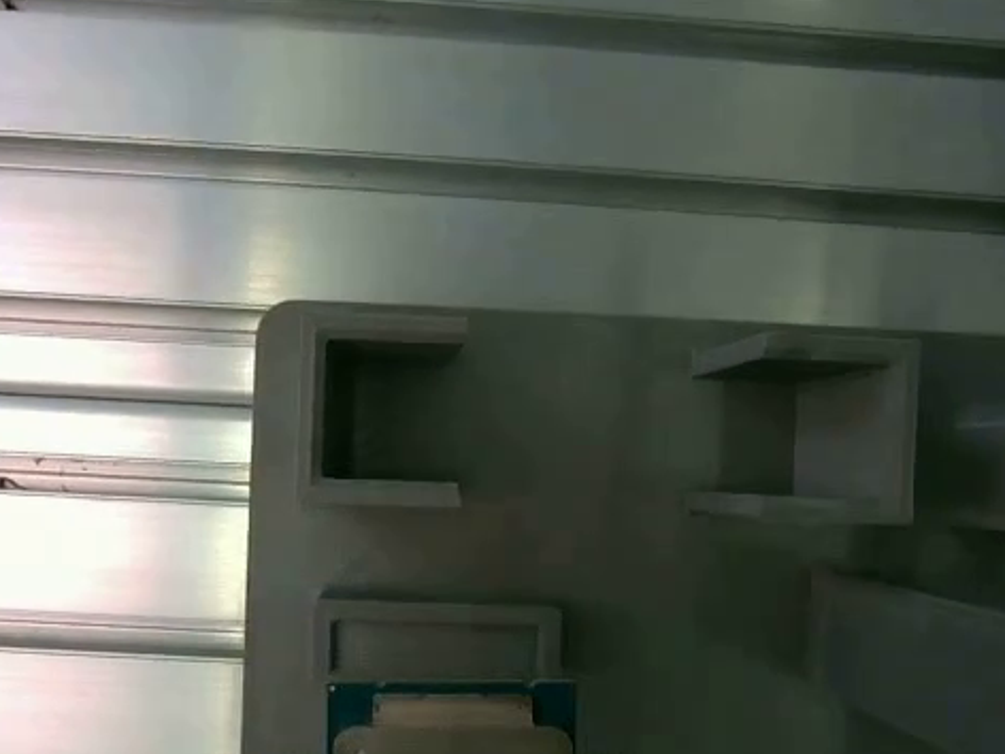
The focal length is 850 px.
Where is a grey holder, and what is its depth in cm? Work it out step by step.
Pixel: (820, 407)
Opposite edges: (800, 520), (806, 333)
Size in the image = √((806 − 800)² + (520 − 333)²) = 187 px
Actual size ≈ 3.9 cm
Distance = focal length × actual size ÷ size in the image = 850 × 3.9 ÷ 187 = 17.7 cm
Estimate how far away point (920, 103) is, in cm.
21.5
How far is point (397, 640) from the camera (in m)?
0.20
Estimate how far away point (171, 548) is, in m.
0.21
